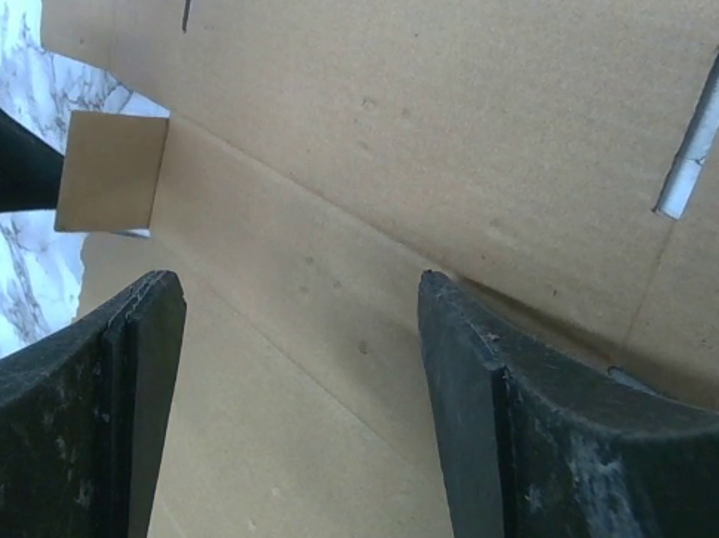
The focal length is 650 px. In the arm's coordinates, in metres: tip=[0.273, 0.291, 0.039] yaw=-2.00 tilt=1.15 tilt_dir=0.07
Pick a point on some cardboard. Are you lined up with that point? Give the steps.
Cardboard: at (424, 25)
Spot straight below the gripper: (378, 280)
Offset right in the image ≈ 0.019 m
Offset up in the image ≈ 0.062 m
Image right, in the arm's axes = (cos(yaw), sin(yaw)) = (cos(-2.00), sin(-2.00)) = (-0.416, -0.909)
Image up, in the arm's axes = (-sin(yaw), cos(yaw)) = (0.909, -0.416)
Move = offset right × image right + offset up × image up = 0.019 × (-0.416, -0.909) + 0.062 × (0.909, -0.416) = (0.048, -0.043) m
New position = tip + move = (0.273, 0.291) + (0.048, -0.043) = (0.321, 0.248) m
Length of the move = √(0.048² + (-0.043)²) = 0.064 m
Lined up (within 0.02 m)? 0.064 ≥ 0.02, so no
